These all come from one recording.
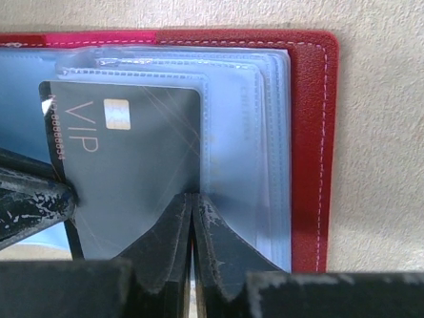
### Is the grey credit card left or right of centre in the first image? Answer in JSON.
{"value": "left"}

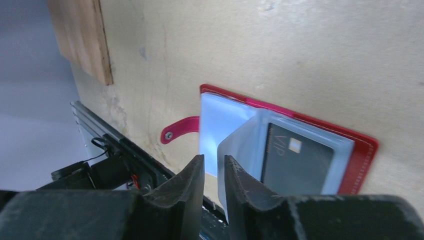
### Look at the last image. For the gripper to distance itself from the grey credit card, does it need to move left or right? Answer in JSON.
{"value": "left"}

